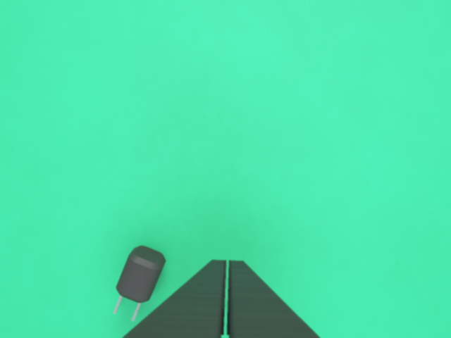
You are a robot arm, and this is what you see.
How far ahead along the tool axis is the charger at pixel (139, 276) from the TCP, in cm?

9.1 cm

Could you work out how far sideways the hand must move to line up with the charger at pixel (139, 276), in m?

left by 0.055 m

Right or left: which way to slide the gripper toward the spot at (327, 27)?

right

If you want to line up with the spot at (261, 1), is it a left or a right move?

right

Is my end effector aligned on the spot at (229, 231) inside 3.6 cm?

no

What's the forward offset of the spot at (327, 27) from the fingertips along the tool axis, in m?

0.156 m

